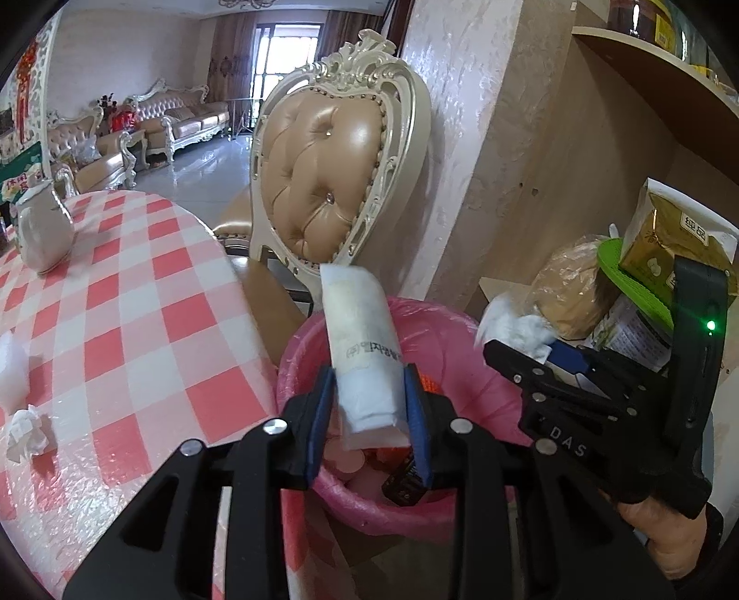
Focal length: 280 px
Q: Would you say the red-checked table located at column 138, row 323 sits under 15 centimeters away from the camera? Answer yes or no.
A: No
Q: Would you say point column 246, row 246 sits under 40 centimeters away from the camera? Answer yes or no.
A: No
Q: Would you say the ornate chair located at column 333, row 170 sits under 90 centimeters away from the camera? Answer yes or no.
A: Yes
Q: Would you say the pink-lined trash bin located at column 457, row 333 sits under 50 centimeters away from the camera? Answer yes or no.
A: Yes
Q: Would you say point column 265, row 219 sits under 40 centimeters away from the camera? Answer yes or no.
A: No
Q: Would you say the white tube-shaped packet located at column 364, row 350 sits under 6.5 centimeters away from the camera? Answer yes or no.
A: No
